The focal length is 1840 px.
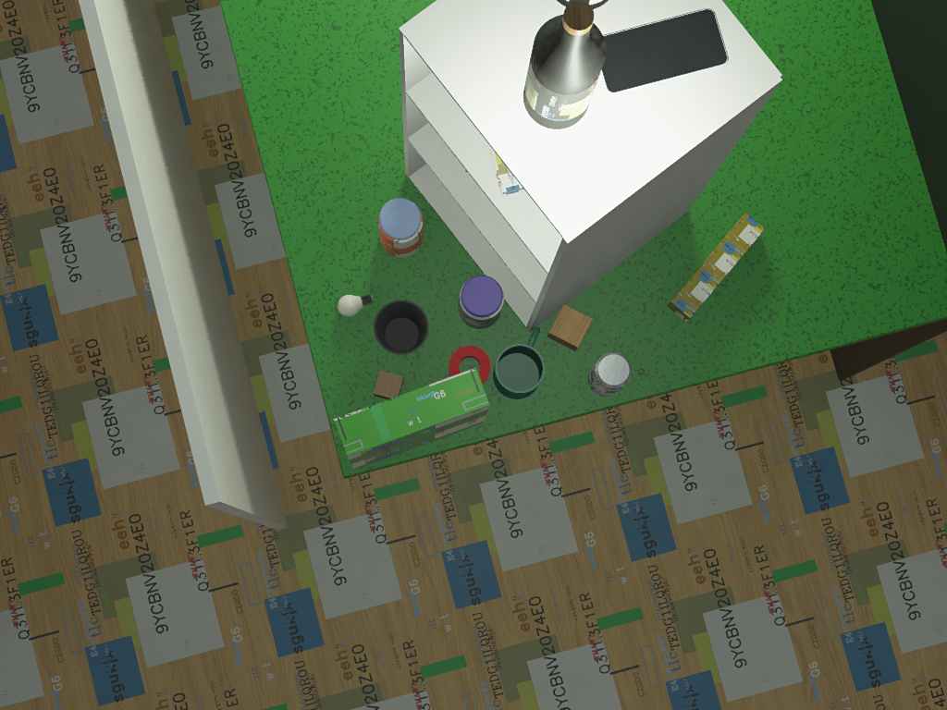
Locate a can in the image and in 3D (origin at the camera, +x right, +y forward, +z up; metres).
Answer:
[609, 373], at (0.198, 2.658, -0.027)

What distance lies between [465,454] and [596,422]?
0.880 feet

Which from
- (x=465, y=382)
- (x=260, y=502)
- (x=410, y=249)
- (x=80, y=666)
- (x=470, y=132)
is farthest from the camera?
(x=80, y=666)

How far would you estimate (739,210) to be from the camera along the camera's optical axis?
9.284ft

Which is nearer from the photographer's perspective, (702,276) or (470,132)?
(470,132)

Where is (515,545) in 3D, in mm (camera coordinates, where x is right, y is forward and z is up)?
(83, 3631, -378)

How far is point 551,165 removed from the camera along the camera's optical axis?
2064 mm

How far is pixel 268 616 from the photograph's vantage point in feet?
11.816

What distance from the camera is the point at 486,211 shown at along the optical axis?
2558mm

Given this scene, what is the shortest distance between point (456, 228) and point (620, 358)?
0.342 m

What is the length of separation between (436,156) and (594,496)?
4.108ft

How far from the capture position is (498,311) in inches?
106.01

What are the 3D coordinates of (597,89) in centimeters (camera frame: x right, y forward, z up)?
(14.1, 207.6, 30.1)

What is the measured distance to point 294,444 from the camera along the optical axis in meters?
3.644

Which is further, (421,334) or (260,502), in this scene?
(260,502)

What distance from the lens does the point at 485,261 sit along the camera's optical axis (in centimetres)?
280.0

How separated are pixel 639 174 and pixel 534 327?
73.6cm

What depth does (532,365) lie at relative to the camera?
2788 mm
